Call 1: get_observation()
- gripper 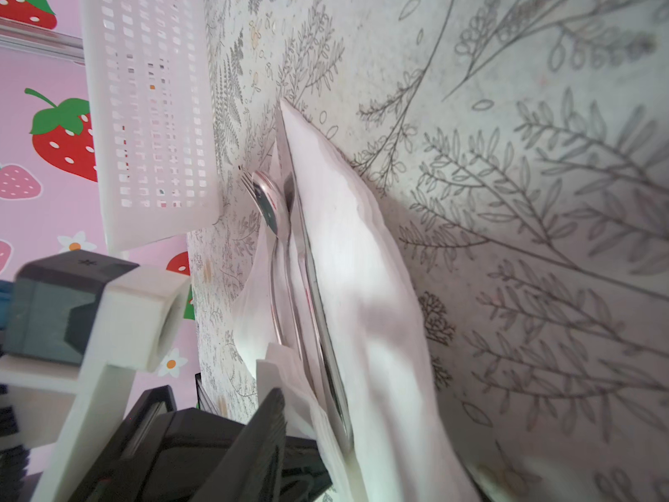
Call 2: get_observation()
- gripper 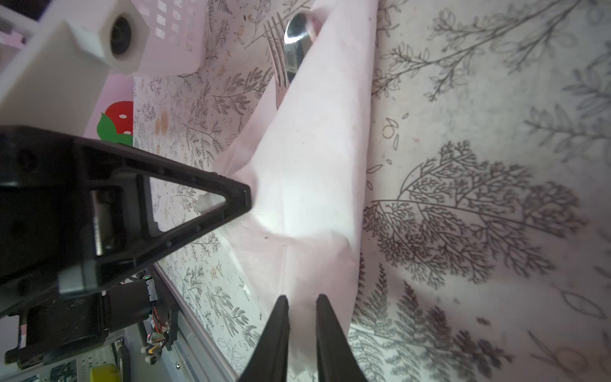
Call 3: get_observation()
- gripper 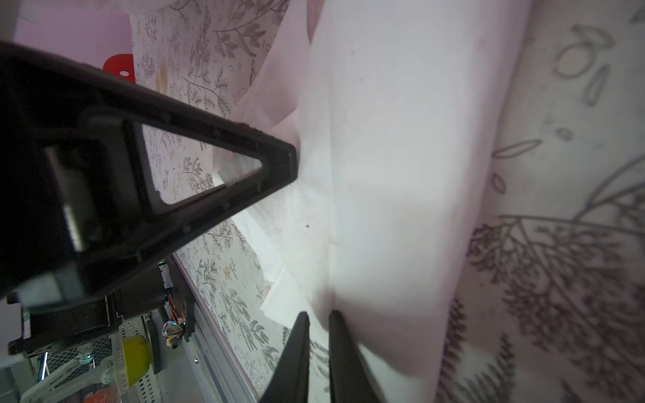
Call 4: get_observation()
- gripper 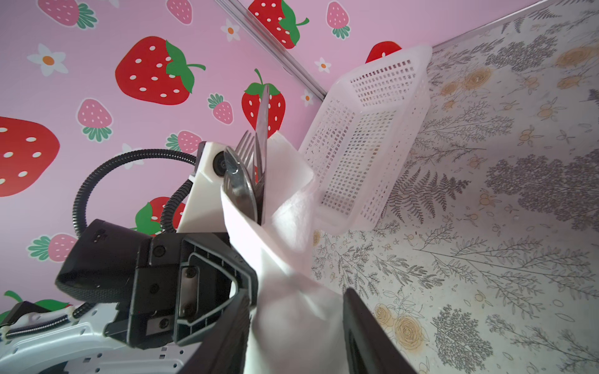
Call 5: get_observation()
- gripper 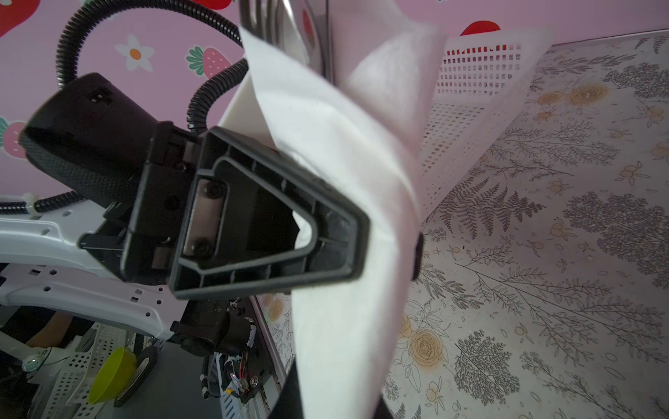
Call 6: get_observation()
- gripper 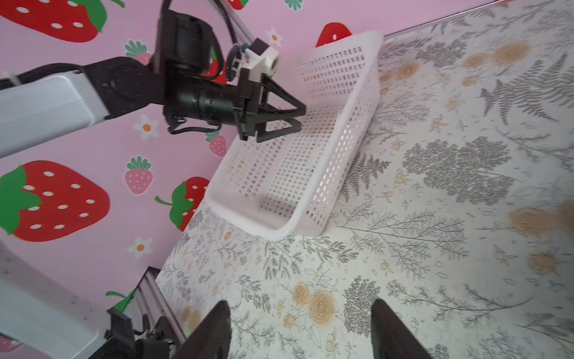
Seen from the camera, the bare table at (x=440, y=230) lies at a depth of 26.6 cm.
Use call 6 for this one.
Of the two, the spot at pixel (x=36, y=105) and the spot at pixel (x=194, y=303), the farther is the spot at pixel (x=194, y=303).
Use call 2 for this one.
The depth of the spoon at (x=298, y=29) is 12.2 cm.
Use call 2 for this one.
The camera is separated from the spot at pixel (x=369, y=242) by 11.3 cm.
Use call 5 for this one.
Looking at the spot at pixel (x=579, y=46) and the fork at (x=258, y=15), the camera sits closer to the fork at (x=258, y=15).
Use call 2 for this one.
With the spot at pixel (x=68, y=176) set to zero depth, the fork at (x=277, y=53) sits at 6.9 cm.
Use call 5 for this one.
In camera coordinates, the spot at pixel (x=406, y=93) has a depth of 6.0 cm.
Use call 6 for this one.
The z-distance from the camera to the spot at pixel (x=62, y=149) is 55.7 cm.
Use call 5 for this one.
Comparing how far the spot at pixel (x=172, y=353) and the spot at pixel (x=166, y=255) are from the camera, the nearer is the spot at pixel (x=166, y=255).
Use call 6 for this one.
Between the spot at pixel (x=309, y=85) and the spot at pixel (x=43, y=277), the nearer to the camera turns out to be the spot at pixel (x=43, y=277).
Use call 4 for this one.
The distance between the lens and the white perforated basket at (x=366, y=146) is 50.7 cm.
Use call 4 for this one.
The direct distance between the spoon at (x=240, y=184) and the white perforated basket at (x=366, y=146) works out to 44.3 cm.
